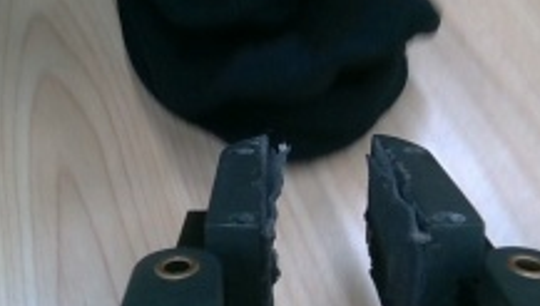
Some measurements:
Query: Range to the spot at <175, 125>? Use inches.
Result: 6.4
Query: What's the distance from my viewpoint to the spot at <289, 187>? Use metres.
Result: 0.148
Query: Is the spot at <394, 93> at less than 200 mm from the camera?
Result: Yep.
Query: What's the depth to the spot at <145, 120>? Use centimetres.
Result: 16.6
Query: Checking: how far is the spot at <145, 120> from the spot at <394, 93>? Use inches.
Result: 2.9
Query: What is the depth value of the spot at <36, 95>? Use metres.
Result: 0.177
